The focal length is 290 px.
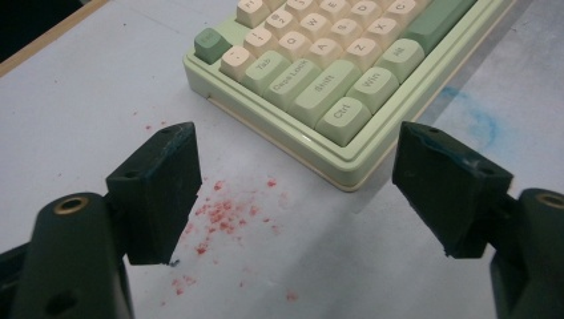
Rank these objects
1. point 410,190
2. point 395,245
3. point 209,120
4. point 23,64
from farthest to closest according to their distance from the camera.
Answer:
1. point 23,64
2. point 209,120
3. point 395,245
4. point 410,190

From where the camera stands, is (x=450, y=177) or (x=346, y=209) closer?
(x=450, y=177)

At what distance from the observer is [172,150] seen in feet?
0.291

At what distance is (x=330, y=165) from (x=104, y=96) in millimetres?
212

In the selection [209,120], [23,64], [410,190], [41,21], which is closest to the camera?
[410,190]

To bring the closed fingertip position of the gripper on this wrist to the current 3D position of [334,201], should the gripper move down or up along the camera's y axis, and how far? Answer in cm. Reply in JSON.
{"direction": "down", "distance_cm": 2.5}

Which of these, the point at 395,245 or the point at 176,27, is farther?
the point at 176,27

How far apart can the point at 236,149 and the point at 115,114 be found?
0.117 m

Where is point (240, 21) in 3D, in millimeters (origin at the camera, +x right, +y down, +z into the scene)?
(-29, -93, 194)

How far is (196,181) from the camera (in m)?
0.106

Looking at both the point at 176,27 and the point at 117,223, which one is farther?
the point at 176,27

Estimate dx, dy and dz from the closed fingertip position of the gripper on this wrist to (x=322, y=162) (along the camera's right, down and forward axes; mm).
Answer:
(15, 6, 32)

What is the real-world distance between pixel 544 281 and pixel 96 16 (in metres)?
0.426

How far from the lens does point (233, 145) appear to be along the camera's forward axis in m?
0.180

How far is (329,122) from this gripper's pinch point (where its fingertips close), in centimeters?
3.4

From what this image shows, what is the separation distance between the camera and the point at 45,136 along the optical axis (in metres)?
0.233

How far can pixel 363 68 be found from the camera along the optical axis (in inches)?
5.93

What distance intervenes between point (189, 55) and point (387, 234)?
0.162 meters

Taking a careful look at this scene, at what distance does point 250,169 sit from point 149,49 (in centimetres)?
17.7

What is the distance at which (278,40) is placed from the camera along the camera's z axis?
17.6cm

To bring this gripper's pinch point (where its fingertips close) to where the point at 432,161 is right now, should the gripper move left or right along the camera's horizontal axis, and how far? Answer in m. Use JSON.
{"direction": "right", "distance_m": 0.041}

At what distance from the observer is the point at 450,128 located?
0.149 meters

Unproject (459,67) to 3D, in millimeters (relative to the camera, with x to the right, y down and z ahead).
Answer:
(101, -53, 163)

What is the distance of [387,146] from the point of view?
5.64 inches

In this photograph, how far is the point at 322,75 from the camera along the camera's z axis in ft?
0.494

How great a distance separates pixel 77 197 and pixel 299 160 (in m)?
0.106

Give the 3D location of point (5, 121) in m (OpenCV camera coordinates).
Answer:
(-0.250, -0.035, 0.260)
